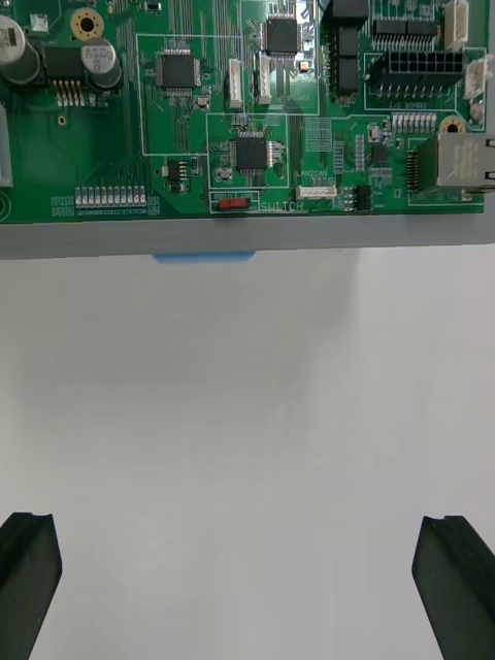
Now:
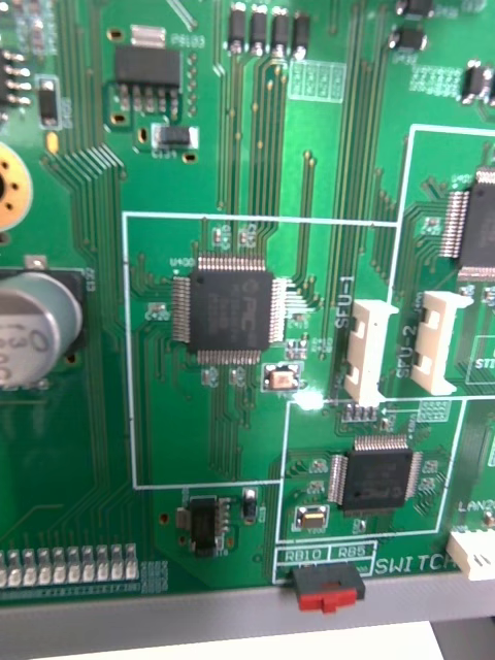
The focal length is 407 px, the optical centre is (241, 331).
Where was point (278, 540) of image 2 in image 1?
[210, 187]
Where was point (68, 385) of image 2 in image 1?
[116, 104]
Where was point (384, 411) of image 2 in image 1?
[249, 120]
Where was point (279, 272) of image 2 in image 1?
[196, 56]
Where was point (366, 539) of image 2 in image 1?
[253, 189]
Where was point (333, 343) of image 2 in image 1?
[222, 87]
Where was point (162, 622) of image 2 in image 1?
[158, 235]
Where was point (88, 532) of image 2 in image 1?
[123, 178]
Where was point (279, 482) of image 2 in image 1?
[207, 154]
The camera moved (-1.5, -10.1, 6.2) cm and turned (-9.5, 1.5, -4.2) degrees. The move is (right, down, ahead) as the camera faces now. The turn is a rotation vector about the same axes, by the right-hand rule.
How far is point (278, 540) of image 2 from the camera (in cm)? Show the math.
In image 1: (210, 187)
Lens distortion: small
With the camera's turn undone = (210, 187) rotated by (9.5, -1.5, 4.2) degrees = (211, 103)
Disparity in y = 103 - 540 = -437 px
Pixels from centre = 103 - 331 = -228 px
Depth = (focal length * move down - pixels from centre * move ahead) / disparity = (407 * (-10.1) - (-228) * 6.2) / (-437) = (-4110.7 - (-1413.6)) / (-437) = -2697.1 / (-437) = 6.2 cm
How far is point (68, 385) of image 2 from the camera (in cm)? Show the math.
In image 1: (116, 104)
Lens distortion: small
With the camera's turn undone = (116, 104) rotated by (9.5, -1.5, 4.2) degrees = (110, -8)
Disparity in y = -8 - 385 = -393 px
Pixels from centre = -8 - 331 = -339 px
Depth = (focal length * move down - pixels from centre * move ahead) / disparity = (407 * (-10.1) - (-339) * 6.2) / (-393) = (-4110.7 - (-2101.8)) / (-393) = -2008.9 / (-393) = 5.1 cm
